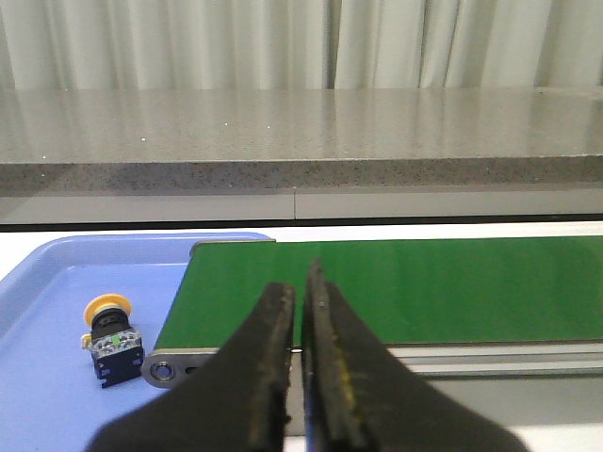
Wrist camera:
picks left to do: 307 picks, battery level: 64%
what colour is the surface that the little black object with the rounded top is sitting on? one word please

blue

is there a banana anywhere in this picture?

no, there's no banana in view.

What is the distance between the blue tray at pixel (42, 311) and the point at pixel (110, 334), measured point to point? Reply in plain English.

The estimated distance from the point at pixel (110, 334) to the blue tray at pixel (42, 311) is 12.6 cm.

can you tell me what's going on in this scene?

there's a light blue tray-like surface on the left with a small black object with an orangey top on it, and a wide dark green panel with a grey edge to the right. a blurry dark gripper part pokes up from the bottom, and a stone-like ledge with pale vertical folds or panels runs across the back.

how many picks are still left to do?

there are 307 picks left to do.

distance camera the blue tray at pixel (42, 311)
Reply in plain English.

The camera sees the blue tray at pixel (42, 311) at a depth of 44.7 cm.

distance from camera to the surface at (347, 395)? Reply in plain English.

The distance between the lens and the surface at (347, 395) is 6.8 cm.

How far away does the point at pixel (110, 334) sit from the point where this was shot? Reply in plain English.

The range from the camera to the point at pixel (110, 334) is 36.7 cm.

